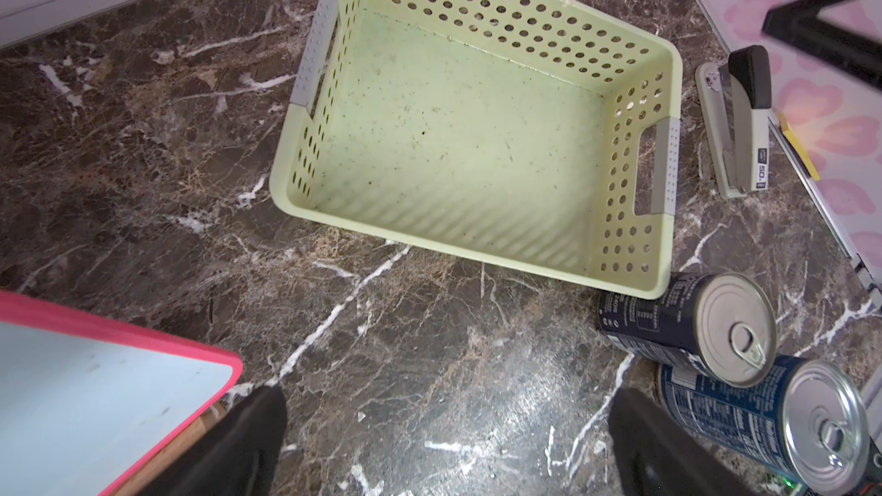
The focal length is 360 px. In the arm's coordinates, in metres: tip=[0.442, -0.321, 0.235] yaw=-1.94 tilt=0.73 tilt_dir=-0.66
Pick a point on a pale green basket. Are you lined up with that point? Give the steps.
Pale green basket: at (474, 109)
Spot straight below the gripper: (382, 327)
Offset right in the image ≈ 0.081 m
Offset up in the image ≈ 0.189 m
Image right, in the arm's axes = (cos(yaw), sin(yaw)) = (cos(-1.94), sin(-1.94)) = (-0.361, -0.933)
Image up, in the arm's axes = (-sin(yaw), cos(yaw)) = (0.933, -0.361)
Move = offset right × image right + offset up × image up = 0.081 × (-0.361, -0.933) + 0.189 × (0.933, -0.361) = (0.147, -0.144) m
New position = tip + move = (0.442, -0.321) + (0.147, -0.144) = (0.589, -0.465) m
Distance to move = √(0.147² + (-0.144)²) = 0.206 m
Lined up (within 0.02 m)? 0.206 ≥ 0.02, so no
